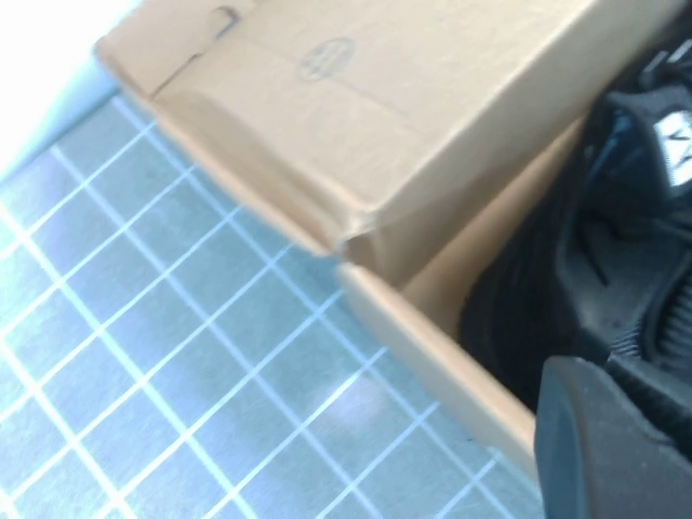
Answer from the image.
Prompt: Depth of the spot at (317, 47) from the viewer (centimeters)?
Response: 32.1 centimeters

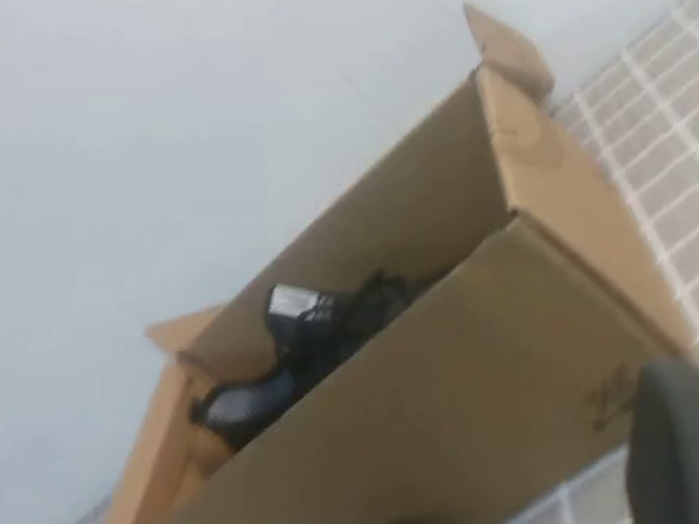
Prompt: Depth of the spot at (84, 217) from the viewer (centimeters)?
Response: 86.5 centimeters

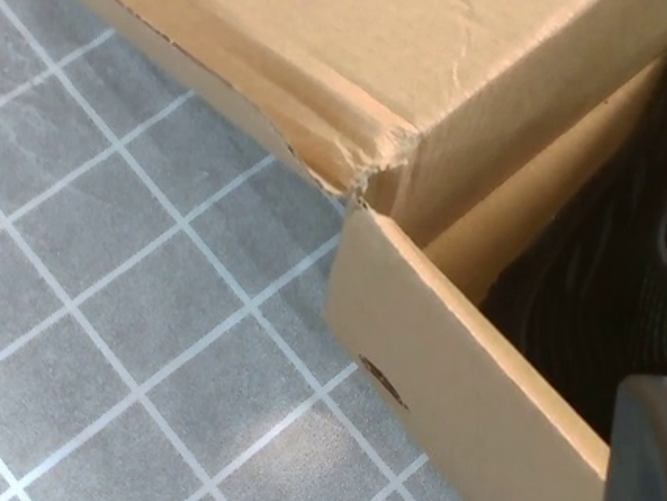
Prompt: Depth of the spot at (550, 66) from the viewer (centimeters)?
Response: 26.2 centimeters

